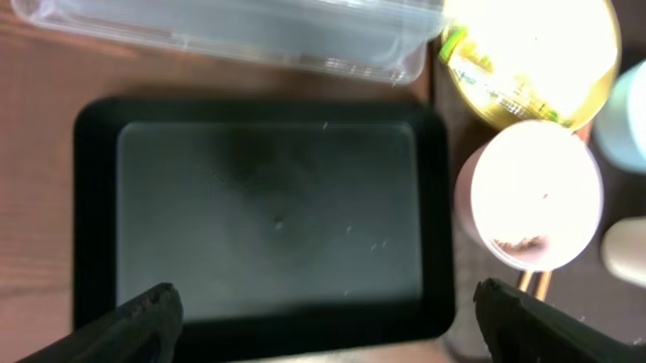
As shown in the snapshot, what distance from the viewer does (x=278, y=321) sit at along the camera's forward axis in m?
0.265

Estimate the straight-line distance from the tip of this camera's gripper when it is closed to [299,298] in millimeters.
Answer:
187

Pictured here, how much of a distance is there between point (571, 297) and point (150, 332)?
0.377 m

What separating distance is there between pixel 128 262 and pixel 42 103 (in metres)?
0.139

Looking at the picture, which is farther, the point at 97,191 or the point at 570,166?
the point at 570,166

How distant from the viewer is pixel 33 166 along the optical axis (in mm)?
244

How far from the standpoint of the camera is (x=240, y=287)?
26.2cm

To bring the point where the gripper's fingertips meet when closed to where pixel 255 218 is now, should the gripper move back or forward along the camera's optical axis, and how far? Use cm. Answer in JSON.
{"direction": "forward", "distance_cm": 17.2}

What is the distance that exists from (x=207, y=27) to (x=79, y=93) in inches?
4.41

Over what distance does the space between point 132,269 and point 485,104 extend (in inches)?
12.94

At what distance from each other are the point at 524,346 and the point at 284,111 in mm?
222

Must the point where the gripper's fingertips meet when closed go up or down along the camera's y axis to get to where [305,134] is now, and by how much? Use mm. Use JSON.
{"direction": "up", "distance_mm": 74}

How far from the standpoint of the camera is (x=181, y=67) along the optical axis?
0.876 ft

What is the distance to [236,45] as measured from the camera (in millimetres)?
270

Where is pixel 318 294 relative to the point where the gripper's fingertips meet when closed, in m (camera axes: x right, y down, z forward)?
(-0.005, 0.060, 0.178)

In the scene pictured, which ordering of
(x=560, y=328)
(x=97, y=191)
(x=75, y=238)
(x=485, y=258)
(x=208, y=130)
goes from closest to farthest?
(x=560, y=328) → (x=75, y=238) → (x=97, y=191) → (x=208, y=130) → (x=485, y=258)

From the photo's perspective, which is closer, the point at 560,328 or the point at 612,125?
the point at 560,328

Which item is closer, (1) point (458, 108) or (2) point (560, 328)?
(2) point (560, 328)

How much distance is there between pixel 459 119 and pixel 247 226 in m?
0.215

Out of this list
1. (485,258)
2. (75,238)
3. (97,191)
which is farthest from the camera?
(485,258)

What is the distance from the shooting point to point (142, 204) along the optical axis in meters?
0.253

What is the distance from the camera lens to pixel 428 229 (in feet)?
0.934

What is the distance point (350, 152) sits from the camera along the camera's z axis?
28.6cm

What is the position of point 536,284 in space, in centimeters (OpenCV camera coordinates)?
(20.1, 9.8, 30.9)

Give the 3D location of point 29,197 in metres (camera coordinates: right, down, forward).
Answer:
(-0.221, 0.011, 0.243)

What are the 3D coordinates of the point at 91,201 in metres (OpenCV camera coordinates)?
(-0.162, 0.013, 0.225)

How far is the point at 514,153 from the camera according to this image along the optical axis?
29.2 cm
